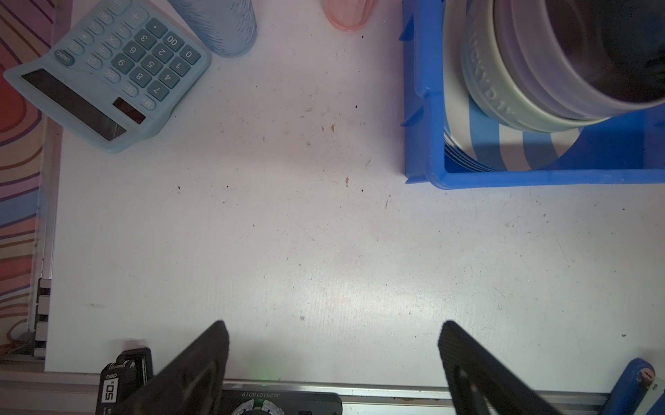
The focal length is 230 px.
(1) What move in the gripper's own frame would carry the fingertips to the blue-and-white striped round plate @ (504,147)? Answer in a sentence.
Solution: Shift 19 cm right, 2 cm up and 19 cm forward.
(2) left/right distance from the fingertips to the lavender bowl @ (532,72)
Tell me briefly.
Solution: Something like 14 cm right.
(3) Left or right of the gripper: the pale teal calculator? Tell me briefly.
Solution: Should be left.
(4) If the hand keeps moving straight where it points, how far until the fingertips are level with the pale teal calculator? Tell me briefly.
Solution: 21 cm more.
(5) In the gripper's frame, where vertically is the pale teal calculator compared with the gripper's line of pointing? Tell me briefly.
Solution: 9 cm up in the tool frame.
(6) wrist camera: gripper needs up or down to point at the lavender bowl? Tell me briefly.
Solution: Up, in the camera frame.
